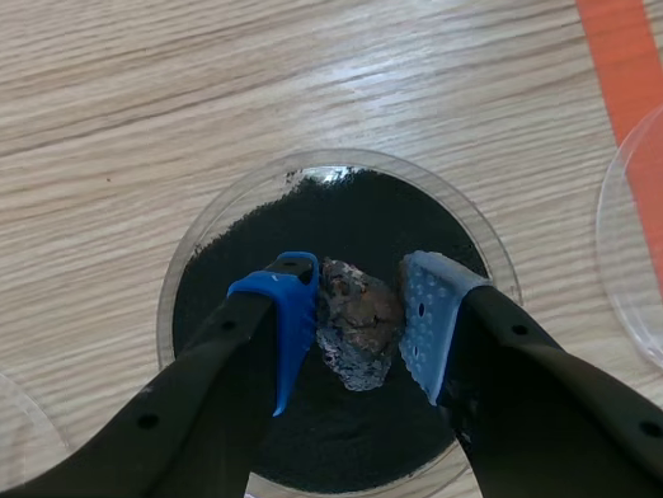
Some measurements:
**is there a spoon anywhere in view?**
No, there's no spoon in view.

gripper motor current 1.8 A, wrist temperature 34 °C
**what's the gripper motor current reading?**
1.8 A

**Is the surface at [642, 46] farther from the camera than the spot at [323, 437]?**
Yes

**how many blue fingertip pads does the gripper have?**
There are two blue fingertip pads.

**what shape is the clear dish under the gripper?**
round, like a shallow disc

